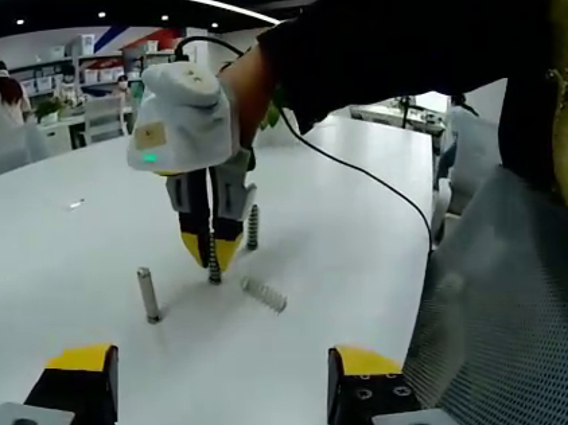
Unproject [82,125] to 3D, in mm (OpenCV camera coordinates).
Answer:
(-2175, -1001, 2474)

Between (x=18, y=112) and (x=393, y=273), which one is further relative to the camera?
(x=18, y=112)

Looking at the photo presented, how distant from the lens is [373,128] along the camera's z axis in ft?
5.337

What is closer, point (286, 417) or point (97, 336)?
point (286, 417)

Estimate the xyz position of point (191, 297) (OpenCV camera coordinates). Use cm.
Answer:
(-9.4, 9.0, 27.6)

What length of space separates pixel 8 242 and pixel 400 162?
41.29 inches

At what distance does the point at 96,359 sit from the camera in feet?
0.255

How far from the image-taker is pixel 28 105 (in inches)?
62.99

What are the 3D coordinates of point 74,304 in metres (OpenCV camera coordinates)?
(-0.219, 0.100, 0.232)

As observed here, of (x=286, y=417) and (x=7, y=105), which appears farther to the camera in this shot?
(x=7, y=105)

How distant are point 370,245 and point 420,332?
0.504 ft

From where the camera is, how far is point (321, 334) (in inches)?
9.80

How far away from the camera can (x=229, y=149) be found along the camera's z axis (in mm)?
202

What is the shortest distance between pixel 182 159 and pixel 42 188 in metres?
0.632

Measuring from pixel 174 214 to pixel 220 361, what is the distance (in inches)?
11.58

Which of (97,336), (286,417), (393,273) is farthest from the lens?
(393,273)

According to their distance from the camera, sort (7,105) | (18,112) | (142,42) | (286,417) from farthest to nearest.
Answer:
(142,42) > (18,112) > (7,105) > (286,417)

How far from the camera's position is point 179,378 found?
187mm

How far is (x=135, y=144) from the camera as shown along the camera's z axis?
172 millimetres

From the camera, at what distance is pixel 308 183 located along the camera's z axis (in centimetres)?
61.8

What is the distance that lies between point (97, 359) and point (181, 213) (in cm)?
19.8

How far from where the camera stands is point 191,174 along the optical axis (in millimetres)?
247

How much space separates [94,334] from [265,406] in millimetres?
170
